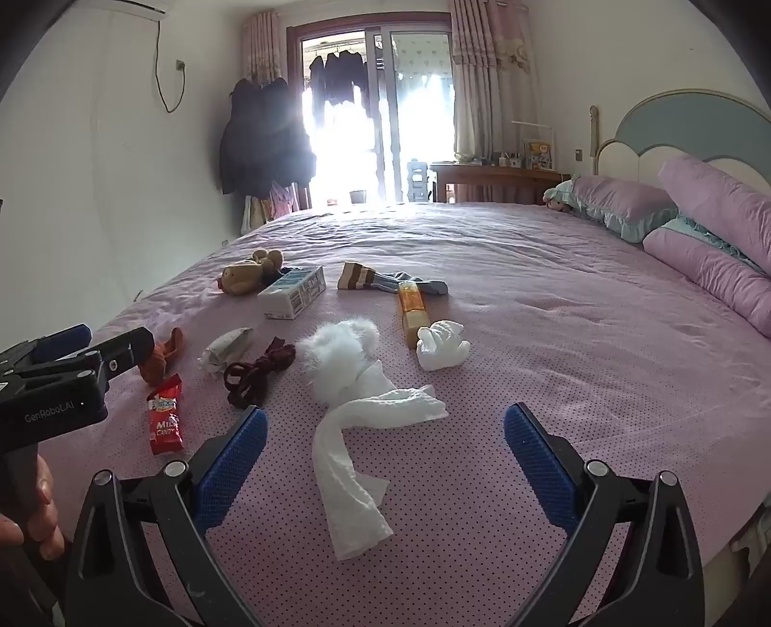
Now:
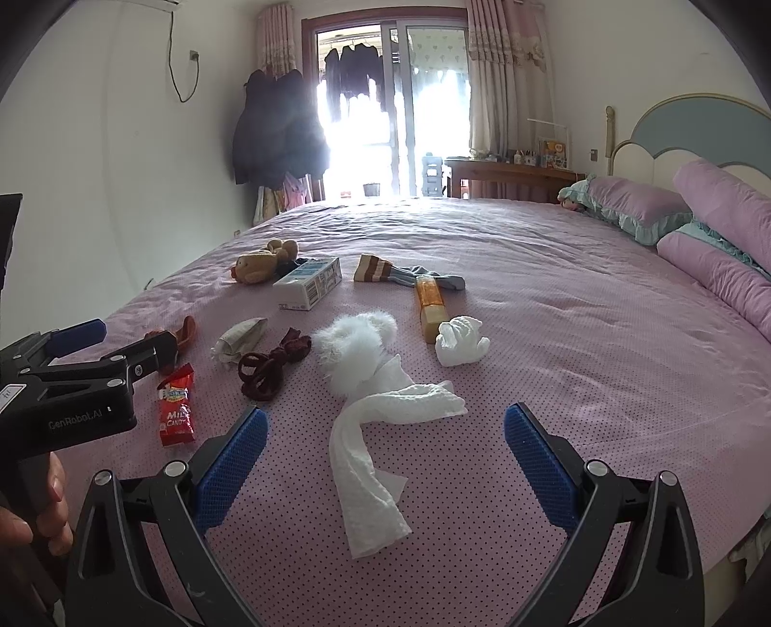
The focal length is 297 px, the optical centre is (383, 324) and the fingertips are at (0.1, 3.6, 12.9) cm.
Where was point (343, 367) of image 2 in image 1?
[325, 374]
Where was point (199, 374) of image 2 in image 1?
[187, 385]
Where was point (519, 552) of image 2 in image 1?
[503, 552]
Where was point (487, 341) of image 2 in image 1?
[468, 344]
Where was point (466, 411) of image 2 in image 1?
[447, 414]
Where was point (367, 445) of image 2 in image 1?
[349, 450]
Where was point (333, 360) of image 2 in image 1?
[314, 367]
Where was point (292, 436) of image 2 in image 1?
[277, 442]
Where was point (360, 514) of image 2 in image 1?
[342, 517]
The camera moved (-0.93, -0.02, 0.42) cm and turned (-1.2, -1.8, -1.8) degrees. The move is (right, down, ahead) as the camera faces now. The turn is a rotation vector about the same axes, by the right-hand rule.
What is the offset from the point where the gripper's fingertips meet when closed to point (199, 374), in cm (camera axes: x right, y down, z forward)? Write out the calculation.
Match in image 1: (187, 385)
Lens distortion: too large to triangulate
Depth ~ 28.1 cm
Right of the camera ~ -20.6 cm
Down from the camera ~ 5.6 cm
From the fingertips = (right, down, depth) - fingertips = (-20.6, 5.6, 28.1) - (0.1, 3.6, 12.9) = (-20.7, 2.0, 15.2) cm
Between the fingers? no
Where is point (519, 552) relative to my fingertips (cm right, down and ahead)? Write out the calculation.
Match in image 1: (503, 552)
Lens distortion: too large to triangulate
Depth ~ 12.6 cm
Right of the camera ~ 8.2 cm
Down from the camera ~ 13.9 cm
From the fingertips = (right, down, depth) - fingertips = (8.2, 13.9, 12.6) - (0.1, 3.6, 12.9) = (8.1, 10.3, -0.3) cm
Between the fingers? no
